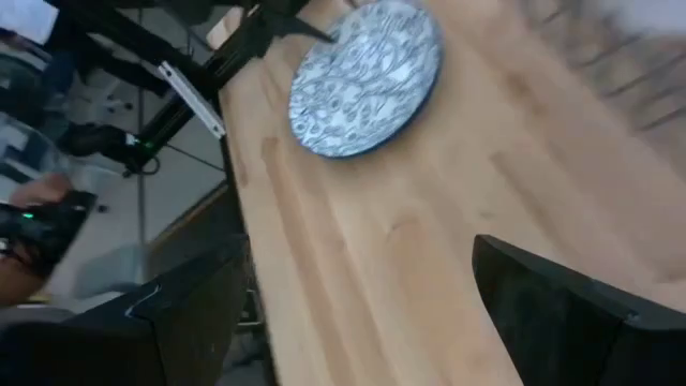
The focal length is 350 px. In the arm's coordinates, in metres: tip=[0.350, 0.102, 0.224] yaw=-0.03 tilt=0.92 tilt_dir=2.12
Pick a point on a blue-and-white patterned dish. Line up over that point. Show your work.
Blue-and-white patterned dish: pixel (366, 78)
Going straight down, the gripper lands at: (518, 295)
Error right in the picture ≈ -0.126 m
Error up in the picture ≈ 0.260 m
Picture right, in the arm's axes = (cos(yaw), sin(yaw)) = (cos(-0.03), sin(-0.03)) = (1.000, -0.030)
Picture up, in the arm's axes = (-sin(yaw), cos(yaw)) = (0.030, 1.000)
Move = error right * picture right + error up * picture up = -0.126 * (1.000, -0.030) + 0.260 * (0.030, 1.000) = (-0.118, 0.264) m
New position = tip + move = (0.350, 0.102) + (-0.118, 0.264) = (0.232, 0.366) m
Distance to move = sqrt((-0.118)^2 + 0.264^2) = 0.289 m
Lined up before moving (within 0.02 m)? 0.289 >= 0.02, so no
